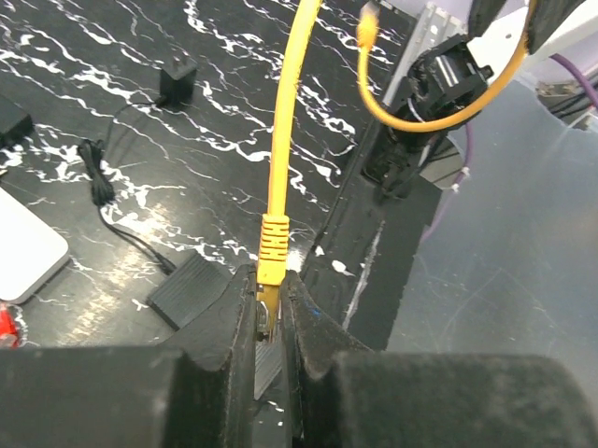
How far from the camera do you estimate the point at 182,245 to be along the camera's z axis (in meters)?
0.416

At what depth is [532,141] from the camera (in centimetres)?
67.7

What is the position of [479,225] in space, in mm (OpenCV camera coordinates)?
(248, 2, 571)

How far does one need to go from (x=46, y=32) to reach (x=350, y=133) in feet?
1.275

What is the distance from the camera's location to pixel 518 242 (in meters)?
0.586

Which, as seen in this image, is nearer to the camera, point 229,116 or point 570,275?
point 229,116

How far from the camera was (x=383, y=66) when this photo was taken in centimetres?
62.0

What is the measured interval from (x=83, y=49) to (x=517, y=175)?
62.5cm

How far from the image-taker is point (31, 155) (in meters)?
0.393

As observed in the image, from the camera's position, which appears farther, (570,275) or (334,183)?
(570,275)

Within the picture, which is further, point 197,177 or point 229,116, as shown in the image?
point 229,116

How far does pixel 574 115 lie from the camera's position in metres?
0.728

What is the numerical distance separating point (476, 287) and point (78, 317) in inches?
18.28

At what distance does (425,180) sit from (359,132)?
0.371 feet

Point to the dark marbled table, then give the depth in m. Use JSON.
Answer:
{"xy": [166, 177], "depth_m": 0.436}

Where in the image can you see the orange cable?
(288, 121)

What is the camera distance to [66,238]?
378mm

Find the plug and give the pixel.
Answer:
[263,310]

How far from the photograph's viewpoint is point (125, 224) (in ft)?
1.322

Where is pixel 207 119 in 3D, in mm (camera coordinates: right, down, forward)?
(-110, -126, 481)
